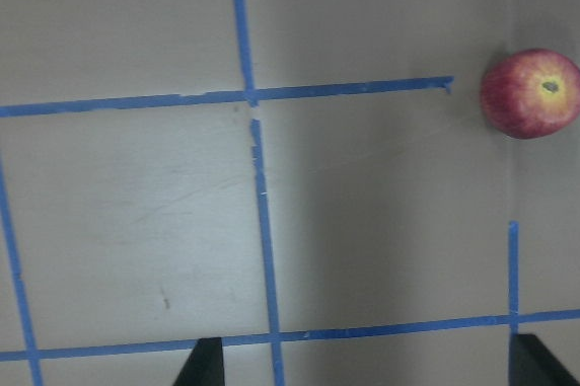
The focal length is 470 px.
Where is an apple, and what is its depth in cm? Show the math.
Pixel: (532, 93)
Opposite edges: (513, 54), (552, 132)
Span in the image = sqrt((552 - 513)^2 + (132 - 54)^2) = 87 px
Physical span ≈ 7.0 cm
Distance from the camera = focal length * physical span / span in the image = 470 * 7.0 / 87 = 37.8 cm
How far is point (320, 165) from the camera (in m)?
0.438
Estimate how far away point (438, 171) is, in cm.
44.3
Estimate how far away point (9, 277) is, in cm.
44.8
